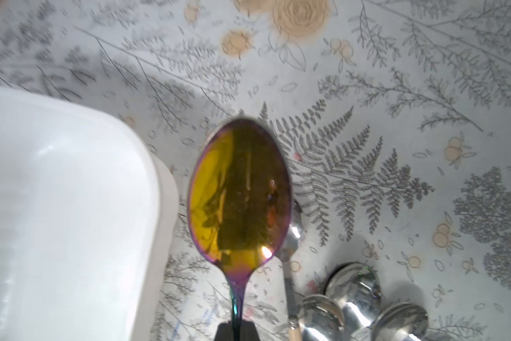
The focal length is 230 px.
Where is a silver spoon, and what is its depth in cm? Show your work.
Pixel: (319, 312)
Opposite edges: (301, 331), (344, 323)
Apparent span = √((344 - 301)² + (331 - 323)²) = 44 px
Physical span ≈ 3.1 cm
Distance from the camera = focal length × physical span / apparent span = 230 × 3.1 / 44 = 16.2 cm
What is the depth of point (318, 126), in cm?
17.8
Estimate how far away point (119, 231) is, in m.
0.192
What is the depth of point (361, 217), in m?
0.176
